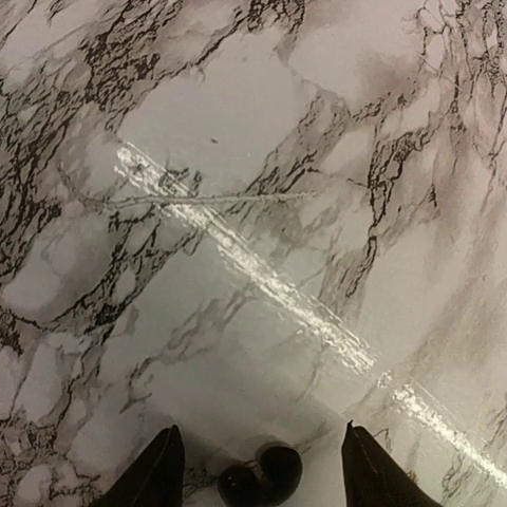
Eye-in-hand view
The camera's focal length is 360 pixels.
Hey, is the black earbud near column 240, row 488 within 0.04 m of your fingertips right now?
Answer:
yes
